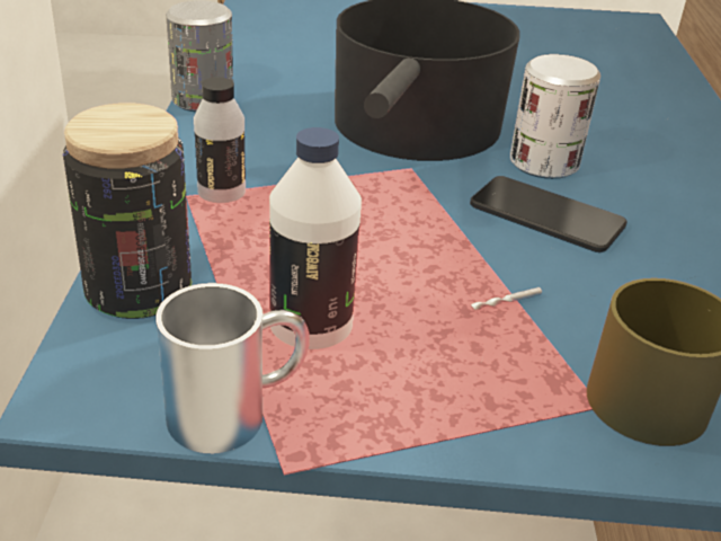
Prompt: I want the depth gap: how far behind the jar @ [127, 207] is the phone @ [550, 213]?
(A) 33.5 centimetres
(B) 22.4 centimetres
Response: (B)

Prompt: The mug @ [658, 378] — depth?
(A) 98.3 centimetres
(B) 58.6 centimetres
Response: (B)

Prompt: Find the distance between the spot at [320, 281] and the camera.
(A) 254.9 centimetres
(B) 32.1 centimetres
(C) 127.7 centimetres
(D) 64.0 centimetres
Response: (D)

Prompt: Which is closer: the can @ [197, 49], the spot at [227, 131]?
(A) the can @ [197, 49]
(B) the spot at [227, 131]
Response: (B)

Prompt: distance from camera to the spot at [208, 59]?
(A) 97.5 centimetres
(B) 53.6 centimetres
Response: (A)

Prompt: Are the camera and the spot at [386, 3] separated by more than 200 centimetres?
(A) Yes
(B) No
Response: (B)

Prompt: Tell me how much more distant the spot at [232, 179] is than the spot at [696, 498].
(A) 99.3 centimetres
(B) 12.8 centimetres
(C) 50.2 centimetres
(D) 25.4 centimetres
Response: (D)

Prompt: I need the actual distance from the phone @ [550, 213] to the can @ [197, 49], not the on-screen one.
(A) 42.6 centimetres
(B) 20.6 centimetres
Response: (A)

